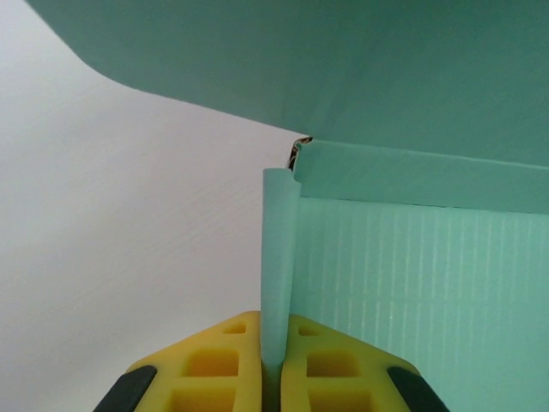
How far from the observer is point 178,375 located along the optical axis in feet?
0.199

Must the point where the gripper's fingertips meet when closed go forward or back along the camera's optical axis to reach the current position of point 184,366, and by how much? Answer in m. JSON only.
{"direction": "back", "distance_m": 0.029}

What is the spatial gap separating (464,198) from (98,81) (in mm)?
243

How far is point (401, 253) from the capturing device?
0.155 meters

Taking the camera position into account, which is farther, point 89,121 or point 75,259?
point 89,121

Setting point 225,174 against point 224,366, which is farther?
point 225,174

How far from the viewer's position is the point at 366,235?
154mm

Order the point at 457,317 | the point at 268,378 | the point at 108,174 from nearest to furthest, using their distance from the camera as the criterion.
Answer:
the point at 268,378, the point at 457,317, the point at 108,174

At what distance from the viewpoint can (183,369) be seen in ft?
0.207

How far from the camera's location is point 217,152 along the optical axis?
8.87 inches

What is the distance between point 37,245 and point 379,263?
0.648 ft

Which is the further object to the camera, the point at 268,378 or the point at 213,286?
the point at 213,286

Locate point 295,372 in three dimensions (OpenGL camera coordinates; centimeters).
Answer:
(0.4, -3.1, -6.2)

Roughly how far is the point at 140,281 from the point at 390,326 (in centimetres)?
14.0

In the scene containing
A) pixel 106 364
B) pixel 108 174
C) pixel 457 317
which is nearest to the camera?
pixel 457 317

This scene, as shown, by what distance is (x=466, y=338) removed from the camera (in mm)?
153

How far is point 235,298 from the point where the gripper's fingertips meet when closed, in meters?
0.110

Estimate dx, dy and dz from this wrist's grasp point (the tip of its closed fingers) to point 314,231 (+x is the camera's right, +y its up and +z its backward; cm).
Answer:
(1.7, 2.3, -5.9)

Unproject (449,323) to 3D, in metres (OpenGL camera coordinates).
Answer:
(0.082, -0.054, -0.153)

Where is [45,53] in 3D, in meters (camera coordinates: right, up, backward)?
(-0.164, 0.110, -0.241)

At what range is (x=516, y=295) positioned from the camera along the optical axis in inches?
6.27

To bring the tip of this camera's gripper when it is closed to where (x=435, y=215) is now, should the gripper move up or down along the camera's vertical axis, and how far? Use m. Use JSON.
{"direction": "up", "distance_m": 0.030}

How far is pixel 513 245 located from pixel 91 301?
8.99 inches

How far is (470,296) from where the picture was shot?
156 millimetres

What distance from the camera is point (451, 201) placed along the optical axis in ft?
0.525

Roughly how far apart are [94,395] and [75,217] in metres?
0.103

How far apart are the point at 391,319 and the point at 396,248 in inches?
1.25
